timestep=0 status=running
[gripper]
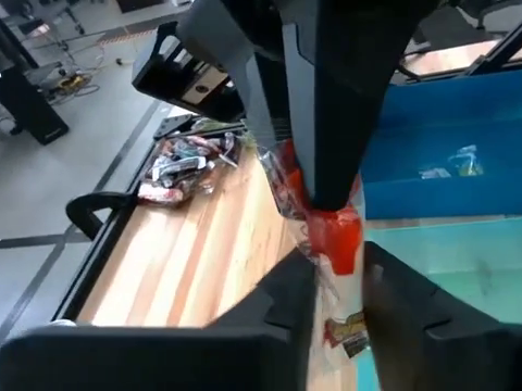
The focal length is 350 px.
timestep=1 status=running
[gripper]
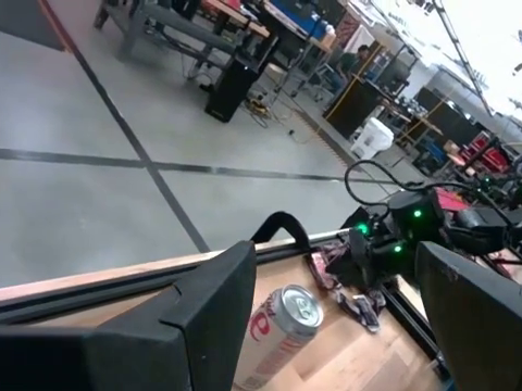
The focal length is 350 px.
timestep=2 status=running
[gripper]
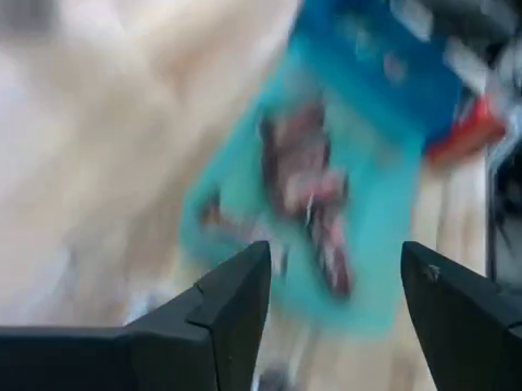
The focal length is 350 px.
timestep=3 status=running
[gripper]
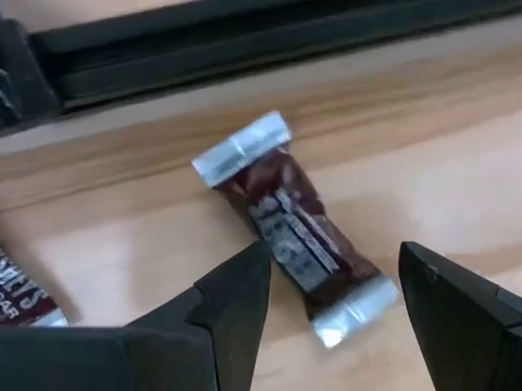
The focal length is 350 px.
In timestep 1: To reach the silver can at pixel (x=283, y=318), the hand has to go left.
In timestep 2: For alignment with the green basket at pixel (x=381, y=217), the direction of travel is right.
